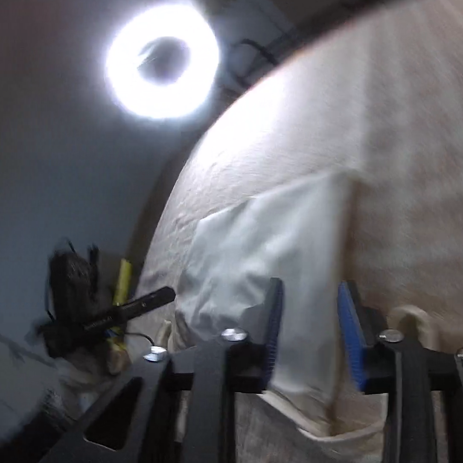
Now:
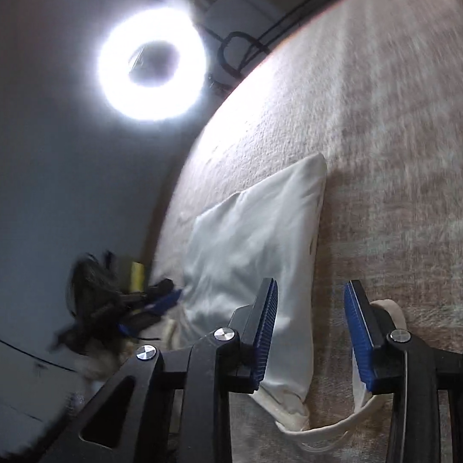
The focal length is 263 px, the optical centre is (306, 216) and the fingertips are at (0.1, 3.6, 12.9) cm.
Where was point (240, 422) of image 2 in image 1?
[245, 430]
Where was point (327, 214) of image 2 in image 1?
[352, 225]
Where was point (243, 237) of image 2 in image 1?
[258, 242]
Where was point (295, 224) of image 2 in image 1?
[320, 233]
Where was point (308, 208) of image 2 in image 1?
[334, 218]
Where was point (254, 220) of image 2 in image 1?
[271, 226]
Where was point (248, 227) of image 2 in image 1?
[264, 232]
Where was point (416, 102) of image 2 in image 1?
[441, 127]
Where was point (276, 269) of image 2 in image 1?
[296, 274]
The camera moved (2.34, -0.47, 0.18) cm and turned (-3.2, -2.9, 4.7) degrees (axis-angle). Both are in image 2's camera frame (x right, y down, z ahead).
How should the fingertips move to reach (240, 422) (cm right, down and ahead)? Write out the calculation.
Same point in image 1: (245, 430)
Lens distortion: too large to triangulate
Depth ≈ 13.8 cm
Right of the camera ≈ -4.6 cm
Down from the camera ≈ 14.4 cm
From the fingertips = (right, down, depth) − fingertips = (-4.6, 14.4, 13.8) − (0.1, 3.6, 12.9) = (-4.7, 10.8, 0.9) cm
Between the fingers? no
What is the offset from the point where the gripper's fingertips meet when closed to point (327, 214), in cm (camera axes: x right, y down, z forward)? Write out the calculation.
Same point in image 1: (352, 225)
Lens distortion: small
Without the rotation = (352, 225) rotated by (3.2, 2.9, -4.7) degrees = (366, 206)
Disparity in x = 366 − 327 = 39 px
Pixels from centre = 366 − 306 = 60 px
Depth = (focal length × move right − pixels from centre × move ahead) ÷ disparity = (263 × 2.34 − 60 × 0.18) ÷ 39 = (615.42 − 10.8) ÷ 39 = 604.62 ÷ 39 = 15.5 cm
Right of the camera = (x − centre x) × depth ÷ focal length = (327 − 306) × 15.5 ÷ 263 = 1.2 cm
Down from the camera = (y − centre y) × depth ÷ focal length = (214 − 216) × 15.5 ÷ 263 = -0.1 cm
From the fingertips = (right, down, depth) − fingertips = (1.2, -0.1, 15.5) − (0.1, 3.6, 12.9) = (1.1, -3.7, 2.6) cm
Between the fingers? no
